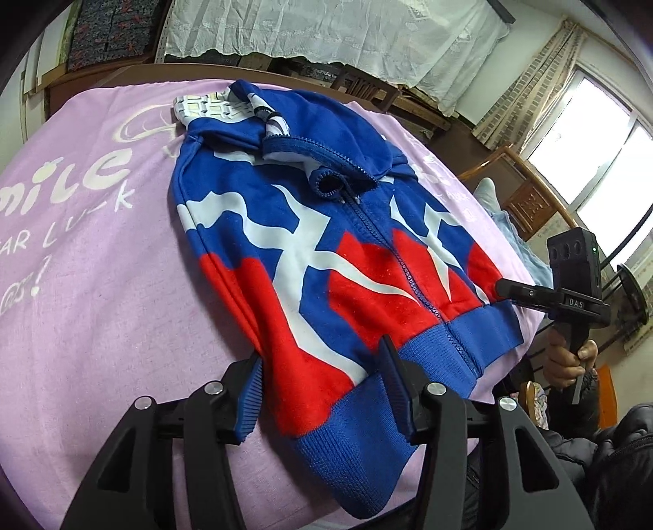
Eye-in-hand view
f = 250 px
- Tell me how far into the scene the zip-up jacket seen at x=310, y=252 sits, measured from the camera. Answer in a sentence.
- The distance from the camera to the zip-up jacket seen at x=310, y=252 is 169 millimeters.
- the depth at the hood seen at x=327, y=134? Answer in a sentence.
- From the viewpoint of this photo, the hood seen at x=327, y=134 is 261 millimeters away.
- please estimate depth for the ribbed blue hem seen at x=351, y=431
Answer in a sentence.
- The camera sees the ribbed blue hem seen at x=351, y=431 at a depth of 95 millimeters.
